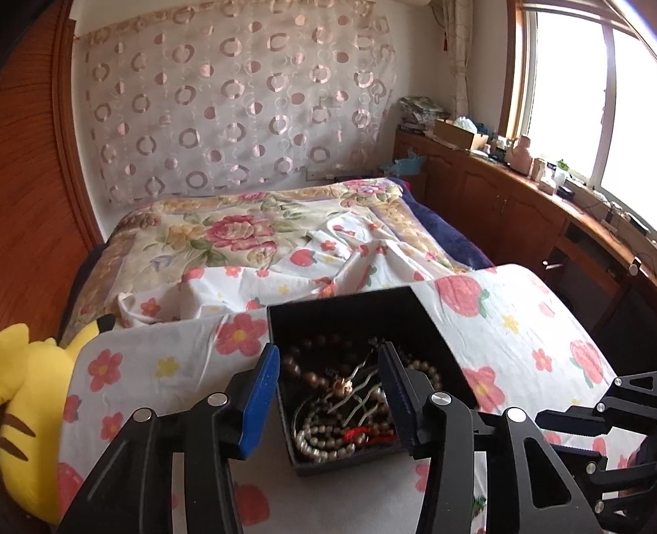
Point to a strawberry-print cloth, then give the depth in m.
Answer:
(523, 334), 0.255 m

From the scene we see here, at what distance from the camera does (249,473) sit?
0.144 metres

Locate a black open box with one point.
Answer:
[420, 317]

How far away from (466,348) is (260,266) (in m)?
0.644

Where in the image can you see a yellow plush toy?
(18, 403)

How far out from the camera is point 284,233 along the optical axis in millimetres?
937

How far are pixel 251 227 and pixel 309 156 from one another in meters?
1.167

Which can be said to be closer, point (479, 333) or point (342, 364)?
point (342, 364)

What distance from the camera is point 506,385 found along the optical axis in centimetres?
20.3

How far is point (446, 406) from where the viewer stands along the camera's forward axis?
2.60 inches

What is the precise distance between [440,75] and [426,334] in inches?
93.28

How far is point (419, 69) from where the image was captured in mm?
1645

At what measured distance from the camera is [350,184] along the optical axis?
130.1 centimetres

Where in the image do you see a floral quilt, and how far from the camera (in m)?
(245,232), 0.940 m

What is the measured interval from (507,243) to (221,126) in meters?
1.950

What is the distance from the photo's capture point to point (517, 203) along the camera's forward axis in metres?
1.105

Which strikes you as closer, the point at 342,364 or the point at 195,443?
the point at 195,443

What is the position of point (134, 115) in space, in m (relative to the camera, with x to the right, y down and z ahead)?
(-1.317, -1.062, 1.204)

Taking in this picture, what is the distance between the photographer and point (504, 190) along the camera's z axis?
3.845ft

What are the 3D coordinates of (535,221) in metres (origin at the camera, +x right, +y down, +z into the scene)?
(1.047, -0.249, 1.020)

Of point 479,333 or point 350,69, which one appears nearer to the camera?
point 479,333
